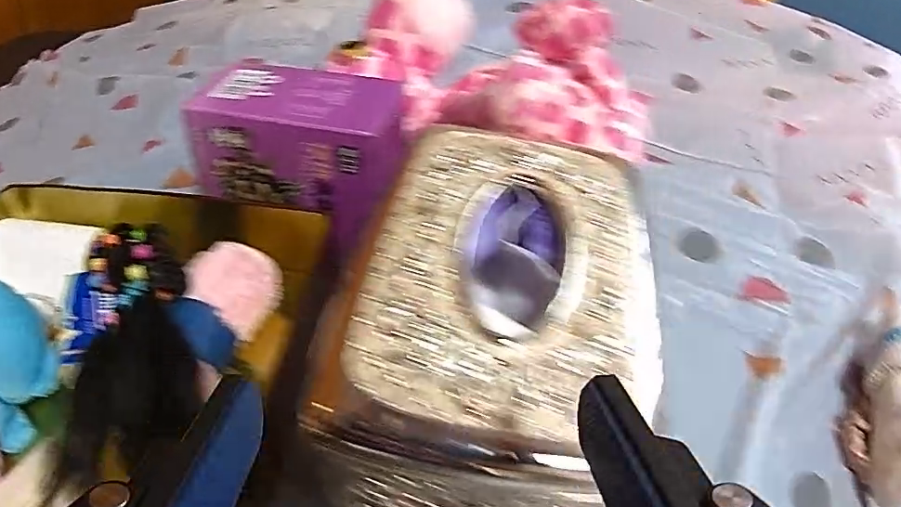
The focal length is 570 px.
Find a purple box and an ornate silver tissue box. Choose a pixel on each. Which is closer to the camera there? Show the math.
Purple box: at (279, 135), depth ~ 29.4 cm
Ornate silver tissue box: at (501, 285), depth ~ 20.0 cm
Depths: 20.0 < 29.4
Closer: ornate silver tissue box
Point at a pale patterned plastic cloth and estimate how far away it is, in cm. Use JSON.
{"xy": [804, 176], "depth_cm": 41.9}
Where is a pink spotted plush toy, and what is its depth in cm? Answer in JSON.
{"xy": [428, 13], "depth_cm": 36.5}
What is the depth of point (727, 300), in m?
0.324
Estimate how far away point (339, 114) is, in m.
0.292
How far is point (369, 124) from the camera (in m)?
0.286
